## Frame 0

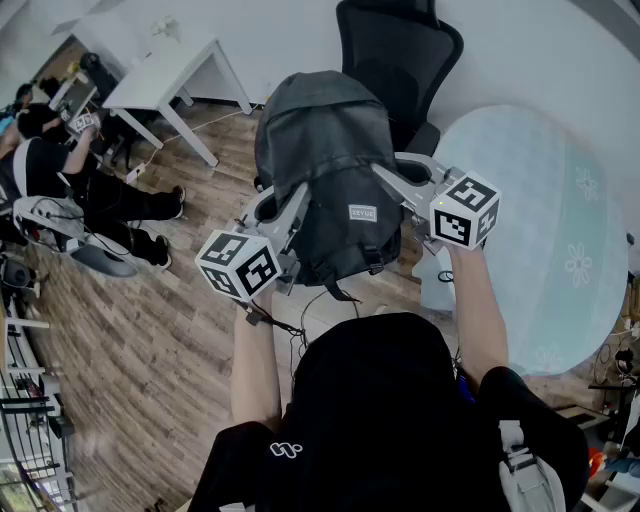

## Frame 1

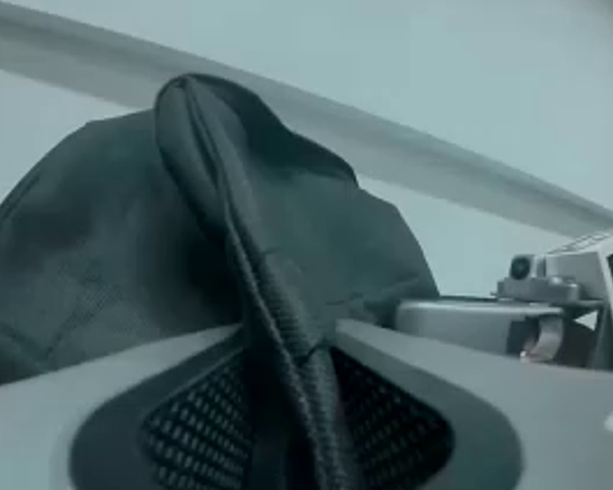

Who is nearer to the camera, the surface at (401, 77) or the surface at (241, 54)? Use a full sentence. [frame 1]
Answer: Looking at the surface at (401, 77) and the surface at (241, 54), the camera sits closer to the surface at (241, 54).
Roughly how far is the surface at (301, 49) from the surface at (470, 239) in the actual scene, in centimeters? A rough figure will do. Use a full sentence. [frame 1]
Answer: In the real scene, the surface at (301, 49) and the surface at (470, 239) are separated by 101 cm, point to point.
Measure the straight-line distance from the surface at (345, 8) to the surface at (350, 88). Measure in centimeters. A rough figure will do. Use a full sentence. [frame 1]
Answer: The direct distance between the surface at (345, 8) and the surface at (350, 88) works out to 25 cm.
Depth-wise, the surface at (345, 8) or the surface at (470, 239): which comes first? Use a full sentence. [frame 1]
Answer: Between the surface at (345, 8) and the surface at (470, 239), the lens is nearest to the surface at (345, 8).
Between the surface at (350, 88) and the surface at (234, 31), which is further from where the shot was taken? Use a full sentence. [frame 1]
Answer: Of the surface at (234, 31) and the surface at (350, 88), the one farther from the camera is the surface at (350, 88).
